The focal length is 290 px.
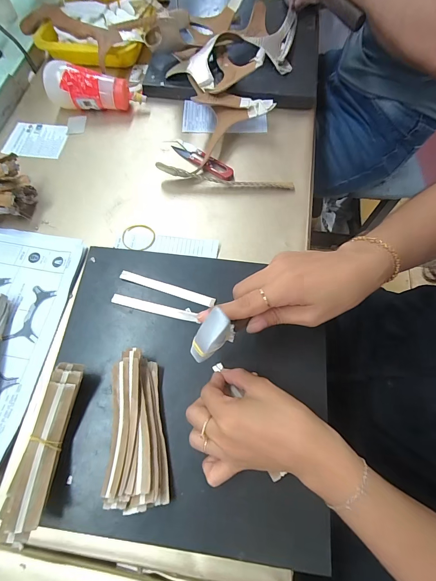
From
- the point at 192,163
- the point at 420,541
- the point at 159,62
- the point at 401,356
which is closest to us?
the point at 420,541

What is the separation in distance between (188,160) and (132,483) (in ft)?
1.427

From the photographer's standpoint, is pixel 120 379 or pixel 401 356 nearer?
pixel 120 379

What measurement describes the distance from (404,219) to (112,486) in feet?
1.300

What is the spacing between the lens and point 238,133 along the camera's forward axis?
19.54 inches

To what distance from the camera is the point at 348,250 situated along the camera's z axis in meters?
0.276

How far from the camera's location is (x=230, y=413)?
9.68 inches

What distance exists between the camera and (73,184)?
0.456 m

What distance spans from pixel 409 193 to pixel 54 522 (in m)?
0.872

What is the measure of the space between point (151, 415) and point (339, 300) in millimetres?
214

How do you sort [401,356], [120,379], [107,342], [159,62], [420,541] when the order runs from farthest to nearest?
1. [159,62]
2. [401,356]
3. [107,342]
4. [120,379]
5. [420,541]

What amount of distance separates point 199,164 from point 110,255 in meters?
0.209

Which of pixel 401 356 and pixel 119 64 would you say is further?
pixel 119 64

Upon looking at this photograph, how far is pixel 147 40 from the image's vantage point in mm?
533

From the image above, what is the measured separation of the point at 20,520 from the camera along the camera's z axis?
244mm

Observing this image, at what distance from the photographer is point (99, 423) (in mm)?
307

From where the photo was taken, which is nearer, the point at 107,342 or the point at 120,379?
the point at 120,379

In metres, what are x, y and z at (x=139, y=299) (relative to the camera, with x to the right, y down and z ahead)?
(-0.096, 0.011, 0.357)

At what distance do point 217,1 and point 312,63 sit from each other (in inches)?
9.53

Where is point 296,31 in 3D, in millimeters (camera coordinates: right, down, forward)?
(149, -489, 555)

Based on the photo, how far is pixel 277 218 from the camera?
43.3 centimetres

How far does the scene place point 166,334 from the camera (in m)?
0.342

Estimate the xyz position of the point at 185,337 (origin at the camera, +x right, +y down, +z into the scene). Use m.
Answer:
(-0.038, 0.054, 0.340)
